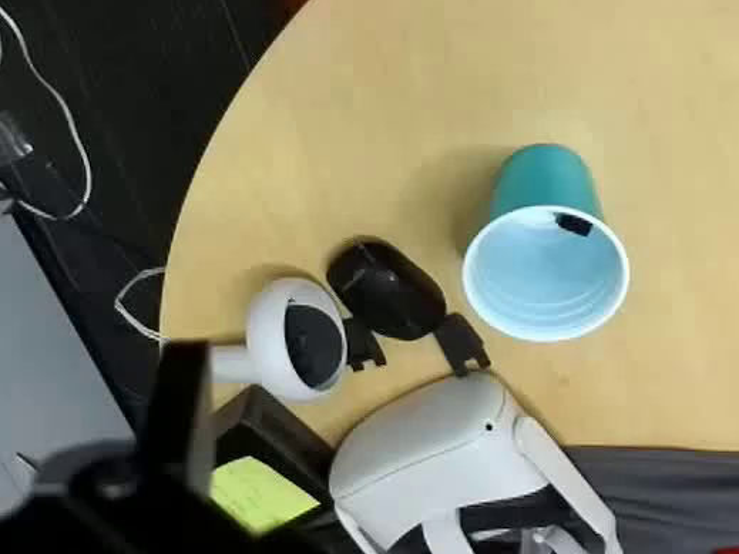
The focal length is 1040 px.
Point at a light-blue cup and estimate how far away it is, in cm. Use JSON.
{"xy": [547, 274], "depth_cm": 67.0}
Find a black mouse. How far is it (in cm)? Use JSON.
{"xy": [389, 291], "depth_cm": 73.5}
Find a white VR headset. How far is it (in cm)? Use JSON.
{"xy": [446, 452], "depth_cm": 74.1}
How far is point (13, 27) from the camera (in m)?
1.48
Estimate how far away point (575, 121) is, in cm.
67.6
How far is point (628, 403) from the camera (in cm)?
79.0
